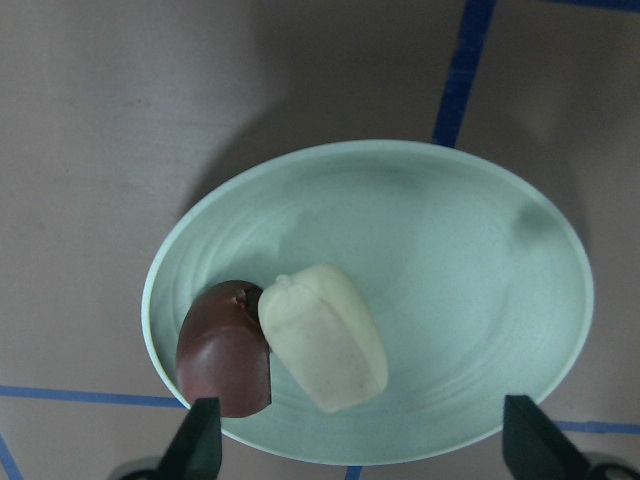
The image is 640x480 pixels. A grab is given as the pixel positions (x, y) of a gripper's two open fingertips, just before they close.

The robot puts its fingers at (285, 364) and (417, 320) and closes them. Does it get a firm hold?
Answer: Yes

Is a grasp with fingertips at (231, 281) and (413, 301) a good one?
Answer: No

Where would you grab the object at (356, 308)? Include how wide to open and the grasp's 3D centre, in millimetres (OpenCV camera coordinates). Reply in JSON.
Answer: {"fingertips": [[282, 241], [389, 356]], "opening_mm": 84, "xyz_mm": [8, 28, 207]}

